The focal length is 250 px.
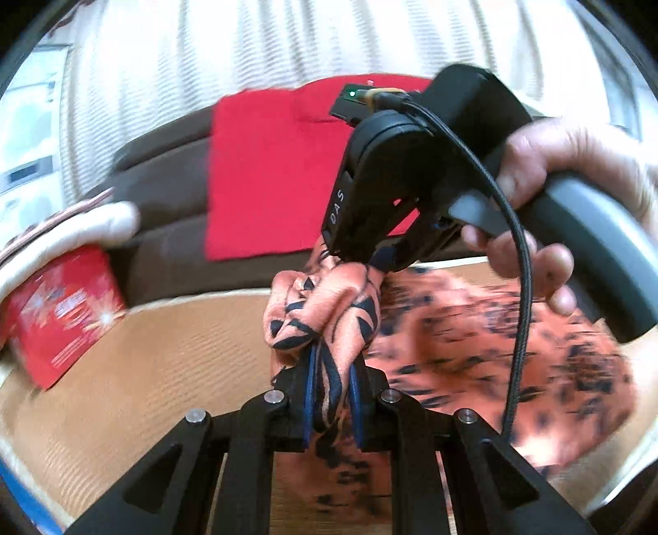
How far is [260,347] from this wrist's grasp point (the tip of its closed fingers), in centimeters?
25.2

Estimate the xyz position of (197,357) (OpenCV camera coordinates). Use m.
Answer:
(-0.201, 0.117, 0.342)

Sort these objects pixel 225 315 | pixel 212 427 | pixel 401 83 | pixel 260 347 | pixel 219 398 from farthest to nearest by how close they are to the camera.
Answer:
pixel 401 83, pixel 225 315, pixel 260 347, pixel 219 398, pixel 212 427

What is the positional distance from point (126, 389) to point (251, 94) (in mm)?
843

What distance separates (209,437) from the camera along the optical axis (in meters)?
0.060

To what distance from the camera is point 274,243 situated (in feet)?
1.966

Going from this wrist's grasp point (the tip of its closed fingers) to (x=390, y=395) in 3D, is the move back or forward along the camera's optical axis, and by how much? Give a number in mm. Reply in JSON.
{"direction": "back", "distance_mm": 53}

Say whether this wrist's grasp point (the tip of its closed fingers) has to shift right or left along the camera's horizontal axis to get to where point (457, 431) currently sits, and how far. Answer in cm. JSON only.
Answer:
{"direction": "right", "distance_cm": 4.0}

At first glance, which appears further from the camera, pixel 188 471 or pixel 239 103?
pixel 239 103

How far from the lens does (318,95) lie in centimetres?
61.2

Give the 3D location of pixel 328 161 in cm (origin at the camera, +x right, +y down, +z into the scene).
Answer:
(0.3, -31.4, 61.2)

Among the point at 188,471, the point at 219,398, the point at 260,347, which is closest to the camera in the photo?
the point at 188,471

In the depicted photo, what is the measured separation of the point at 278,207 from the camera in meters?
0.602

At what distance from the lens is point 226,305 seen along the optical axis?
0.478 metres

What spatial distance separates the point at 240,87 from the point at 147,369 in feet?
3.222

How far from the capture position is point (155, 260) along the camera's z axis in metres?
0.590

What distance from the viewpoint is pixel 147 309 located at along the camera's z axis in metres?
0.525

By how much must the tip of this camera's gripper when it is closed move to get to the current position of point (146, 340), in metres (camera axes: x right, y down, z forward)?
(-0.353, 0.080, 0.259)

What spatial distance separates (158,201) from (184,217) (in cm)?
12.7

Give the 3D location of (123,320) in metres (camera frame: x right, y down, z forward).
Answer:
(-0.516, 0.099, 0.481)

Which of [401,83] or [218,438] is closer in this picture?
[218,438]

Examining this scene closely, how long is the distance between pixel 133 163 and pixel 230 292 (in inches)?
26.92

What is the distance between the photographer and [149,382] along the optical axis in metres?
0.289

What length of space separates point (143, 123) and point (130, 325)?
874 mm

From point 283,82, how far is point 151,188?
61.7 cm

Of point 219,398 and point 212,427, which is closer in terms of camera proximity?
point 212,427

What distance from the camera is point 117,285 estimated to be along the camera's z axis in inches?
21.41
